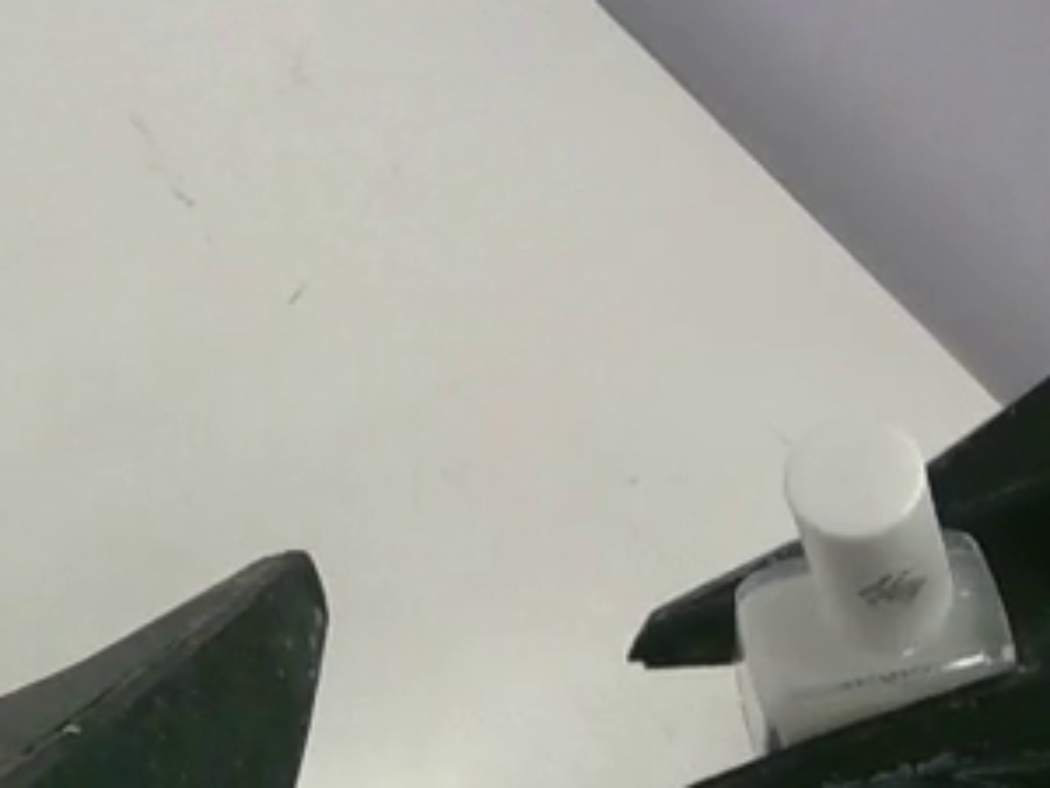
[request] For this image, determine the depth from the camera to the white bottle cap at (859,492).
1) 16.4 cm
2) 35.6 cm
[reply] 1
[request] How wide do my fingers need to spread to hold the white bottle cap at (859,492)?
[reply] 1.6 cm
